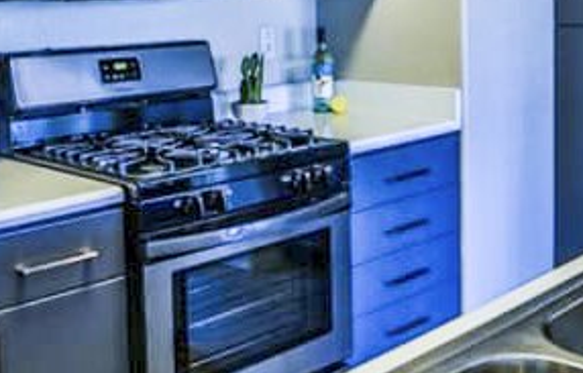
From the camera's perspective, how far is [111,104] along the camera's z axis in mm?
2985

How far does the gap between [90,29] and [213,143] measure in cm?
57

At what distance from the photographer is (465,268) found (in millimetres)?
3486

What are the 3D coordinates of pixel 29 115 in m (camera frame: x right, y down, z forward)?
(-0.73, -0.20, 2.76)

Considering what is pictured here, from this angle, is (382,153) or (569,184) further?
(569,184)

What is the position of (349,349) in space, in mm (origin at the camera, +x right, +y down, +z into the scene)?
(168, 475, 3000)

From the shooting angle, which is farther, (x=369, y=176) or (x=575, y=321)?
(x=369, y=176)

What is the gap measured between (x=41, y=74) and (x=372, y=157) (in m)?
1.00

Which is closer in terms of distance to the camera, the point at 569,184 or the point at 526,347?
the point at 526,347

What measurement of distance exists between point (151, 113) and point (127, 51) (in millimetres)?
208

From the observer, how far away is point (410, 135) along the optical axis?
316 cm

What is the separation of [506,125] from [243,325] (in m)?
1.43

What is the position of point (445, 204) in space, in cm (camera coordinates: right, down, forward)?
(51, 6, 337)

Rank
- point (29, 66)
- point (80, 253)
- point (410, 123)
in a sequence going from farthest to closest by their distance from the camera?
point (410, 123), point (29, 66), point (80, 253)

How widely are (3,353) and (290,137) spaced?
1065mm

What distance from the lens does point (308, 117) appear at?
11.4 feet

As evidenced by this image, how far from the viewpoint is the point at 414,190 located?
3.22 meters

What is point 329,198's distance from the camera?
283 cm

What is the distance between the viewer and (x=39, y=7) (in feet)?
9.31

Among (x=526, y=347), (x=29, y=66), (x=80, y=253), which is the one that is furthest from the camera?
(x=29, y=66)

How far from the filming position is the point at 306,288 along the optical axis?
2.83 metres

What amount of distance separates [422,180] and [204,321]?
103cm

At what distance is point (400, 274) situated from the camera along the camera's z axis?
3.20 meters
